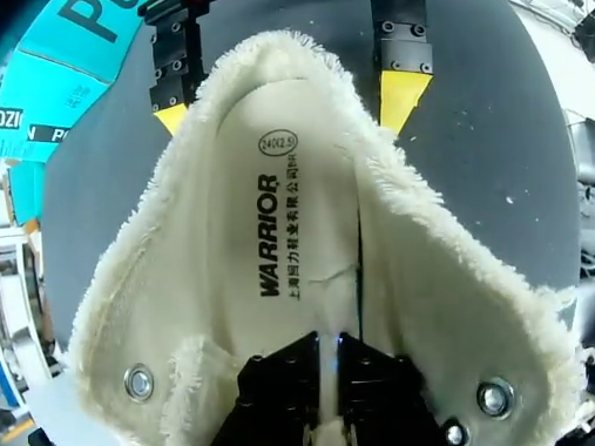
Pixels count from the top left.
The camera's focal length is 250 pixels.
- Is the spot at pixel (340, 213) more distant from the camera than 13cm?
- no
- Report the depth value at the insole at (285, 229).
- approx. 10.1cm
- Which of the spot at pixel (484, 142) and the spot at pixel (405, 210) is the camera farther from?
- the spot at pixel (484, 142)
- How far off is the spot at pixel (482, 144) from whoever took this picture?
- approx. 9.7cm
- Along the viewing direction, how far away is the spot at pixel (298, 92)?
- approx. 9.7cm
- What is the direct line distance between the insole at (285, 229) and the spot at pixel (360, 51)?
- approx. 11.2cm
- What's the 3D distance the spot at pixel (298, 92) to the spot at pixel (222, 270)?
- approx. 8.5cm
